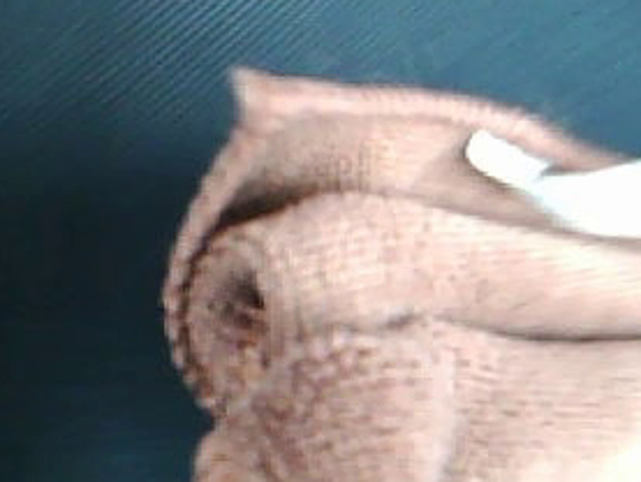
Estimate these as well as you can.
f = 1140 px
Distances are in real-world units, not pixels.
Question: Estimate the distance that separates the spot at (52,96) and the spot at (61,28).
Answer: Roughly 13 mm.

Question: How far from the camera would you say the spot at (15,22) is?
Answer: 213 mm.

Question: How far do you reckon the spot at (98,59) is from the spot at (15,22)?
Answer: Around 16 mm, point to point.

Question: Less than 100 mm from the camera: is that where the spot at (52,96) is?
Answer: No

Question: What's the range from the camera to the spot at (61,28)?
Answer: It's about 216 mm away.

